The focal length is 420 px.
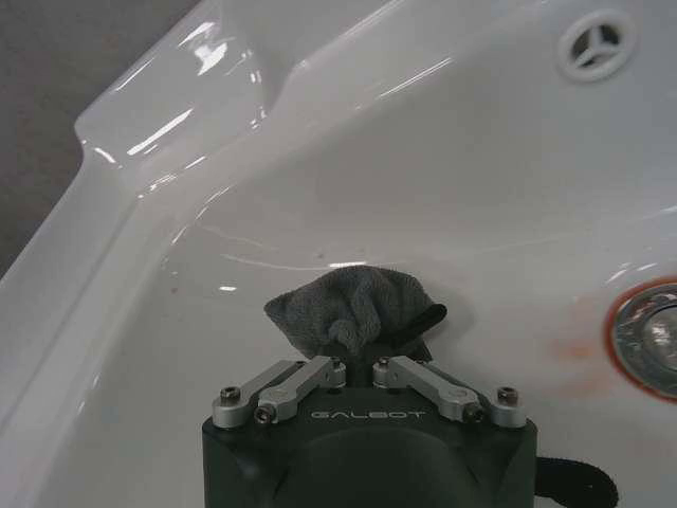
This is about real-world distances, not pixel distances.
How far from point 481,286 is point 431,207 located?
5.8cm

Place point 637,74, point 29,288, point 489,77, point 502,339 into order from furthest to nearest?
point 29,288, point 502,339, point 489,77, point 637,74

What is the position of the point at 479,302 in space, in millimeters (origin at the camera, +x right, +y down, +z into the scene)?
(90, 28, 255)

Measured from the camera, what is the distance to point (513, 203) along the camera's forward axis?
23.8 cm

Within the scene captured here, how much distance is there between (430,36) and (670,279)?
17.8 centimetres

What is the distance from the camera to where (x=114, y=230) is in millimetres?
368

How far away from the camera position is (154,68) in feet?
1.096

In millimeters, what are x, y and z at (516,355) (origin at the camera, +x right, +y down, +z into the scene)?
(106, 57, 238)

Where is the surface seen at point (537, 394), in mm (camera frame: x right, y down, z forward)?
(112, 75, 226)

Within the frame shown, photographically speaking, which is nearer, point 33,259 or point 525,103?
point 525,103

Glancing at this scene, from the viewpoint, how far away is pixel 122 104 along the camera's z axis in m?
0.360

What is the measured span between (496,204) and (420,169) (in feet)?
0.161

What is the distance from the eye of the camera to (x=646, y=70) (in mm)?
176

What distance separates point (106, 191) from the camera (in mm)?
384

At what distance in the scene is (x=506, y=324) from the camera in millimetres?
245

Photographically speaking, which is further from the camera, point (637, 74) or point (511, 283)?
point (511, 283)

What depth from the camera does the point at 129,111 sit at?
361mm

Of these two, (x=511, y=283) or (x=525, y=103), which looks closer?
(x=525, y=103)

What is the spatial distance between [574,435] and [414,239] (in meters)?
0.138

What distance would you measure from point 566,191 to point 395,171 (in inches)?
3.73

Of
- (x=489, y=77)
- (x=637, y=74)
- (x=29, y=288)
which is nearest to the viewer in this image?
(x=637, y=74)

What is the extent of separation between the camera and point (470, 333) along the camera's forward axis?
9.96 inches

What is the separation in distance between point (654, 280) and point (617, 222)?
0.114ft
